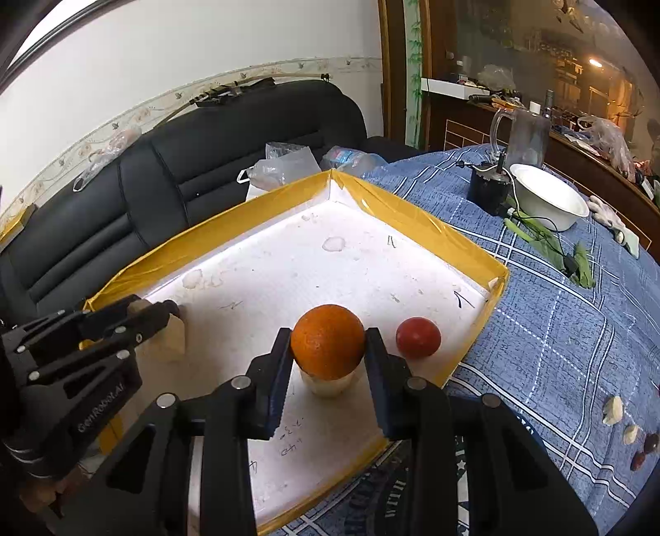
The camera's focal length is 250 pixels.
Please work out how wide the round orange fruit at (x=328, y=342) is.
0.031 metres

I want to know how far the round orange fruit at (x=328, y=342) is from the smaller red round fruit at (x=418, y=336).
0.083 metres

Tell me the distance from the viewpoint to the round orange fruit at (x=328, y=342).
0.099 metres

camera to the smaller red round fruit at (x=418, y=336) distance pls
0.155 metres

